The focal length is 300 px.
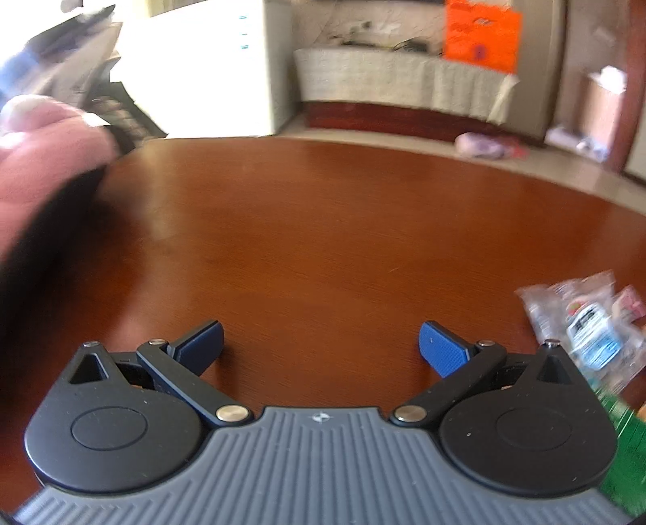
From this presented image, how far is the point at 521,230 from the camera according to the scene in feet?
0.787

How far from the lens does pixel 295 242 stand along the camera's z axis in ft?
0.750

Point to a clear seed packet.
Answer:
(585, 322)

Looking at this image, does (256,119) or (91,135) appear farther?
(256,119)

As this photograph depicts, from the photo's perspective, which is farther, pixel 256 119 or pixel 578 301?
pixel 256 119

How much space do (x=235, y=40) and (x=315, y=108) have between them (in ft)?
2.057

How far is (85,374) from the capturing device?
7.1cm

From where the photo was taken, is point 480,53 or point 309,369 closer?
point 309,369

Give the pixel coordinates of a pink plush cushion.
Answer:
(36, 169)

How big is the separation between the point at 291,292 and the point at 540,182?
0.345 m

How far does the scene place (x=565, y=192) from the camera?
0.993 feet

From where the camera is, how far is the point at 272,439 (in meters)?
0.055

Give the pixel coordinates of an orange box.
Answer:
(481,36)

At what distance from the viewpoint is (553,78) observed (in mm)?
1370

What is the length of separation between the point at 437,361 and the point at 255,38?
64.19 inches

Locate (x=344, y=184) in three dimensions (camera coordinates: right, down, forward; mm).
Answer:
(19, -70, 294)

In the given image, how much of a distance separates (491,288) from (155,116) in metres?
2.084

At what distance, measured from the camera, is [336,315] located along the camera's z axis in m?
0.179

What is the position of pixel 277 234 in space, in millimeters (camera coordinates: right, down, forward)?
(-37, -17, 237)

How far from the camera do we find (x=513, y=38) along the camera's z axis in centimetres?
104.7
